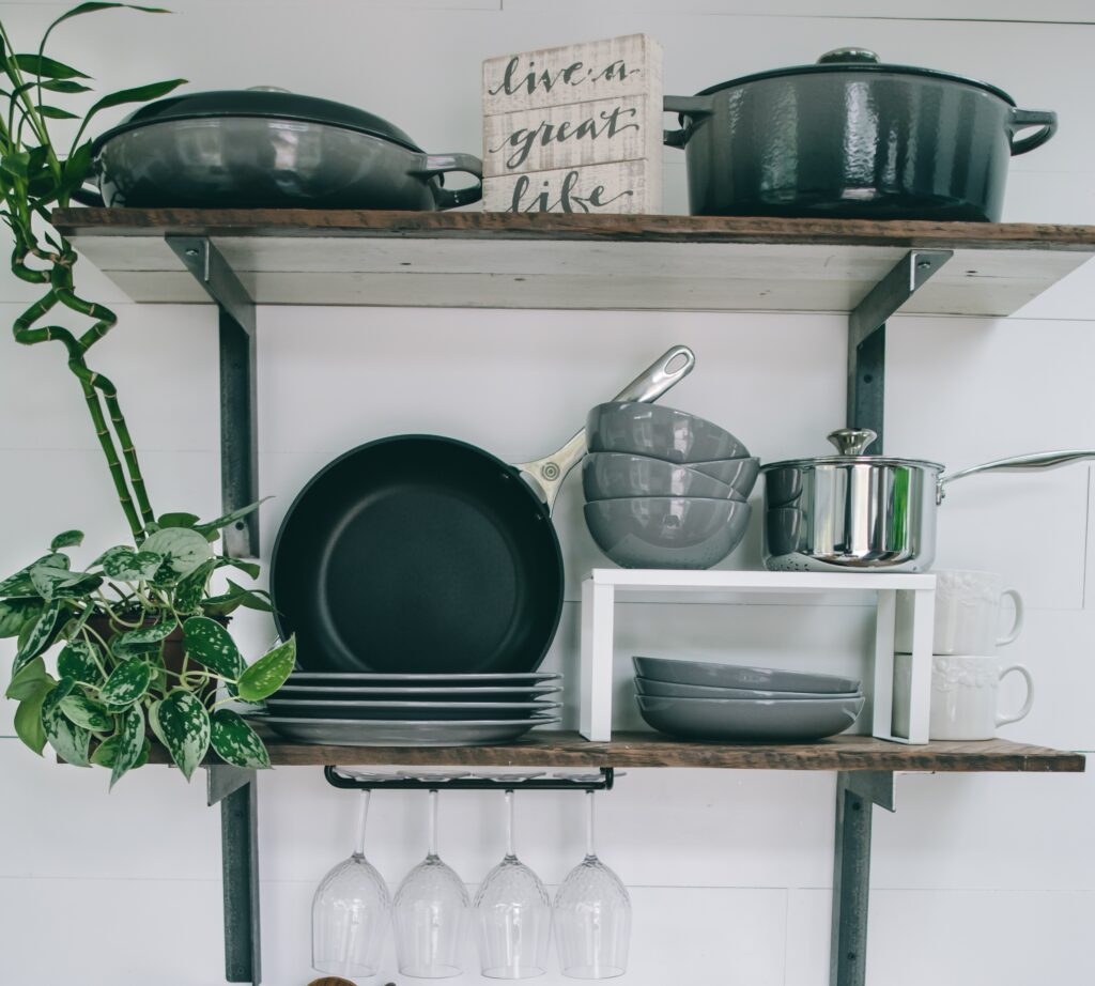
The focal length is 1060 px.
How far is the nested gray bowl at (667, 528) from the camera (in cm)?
105.5
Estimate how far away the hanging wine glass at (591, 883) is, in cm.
109.4
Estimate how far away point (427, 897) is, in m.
1.089
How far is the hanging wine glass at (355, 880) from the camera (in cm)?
109.1
